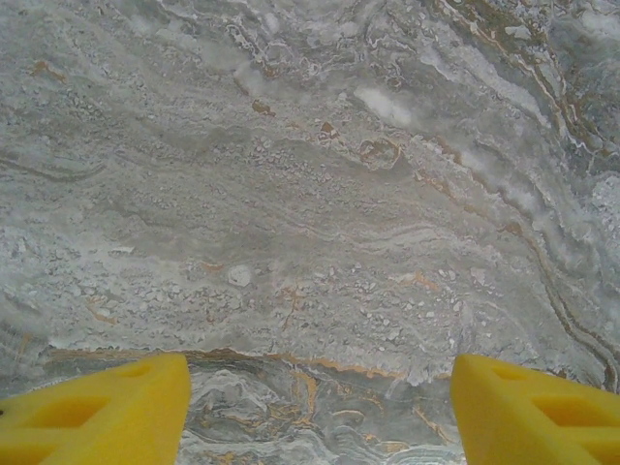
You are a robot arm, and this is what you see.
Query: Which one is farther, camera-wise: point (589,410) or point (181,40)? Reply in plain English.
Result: The more distant is point (181,40).
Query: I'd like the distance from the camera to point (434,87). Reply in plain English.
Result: Close to 8.1 inches.
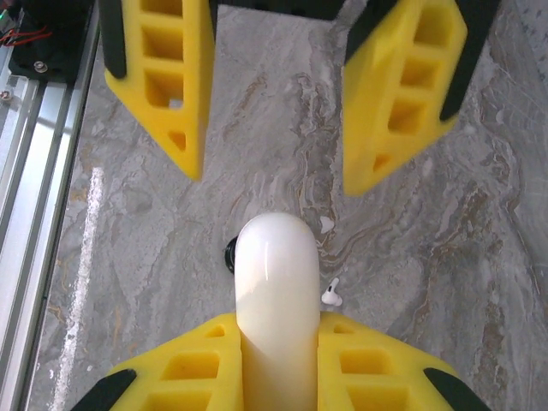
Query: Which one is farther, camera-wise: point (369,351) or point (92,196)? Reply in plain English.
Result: The more distant is point (92,196).
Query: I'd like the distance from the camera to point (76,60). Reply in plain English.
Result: Close to 16.2 inches.
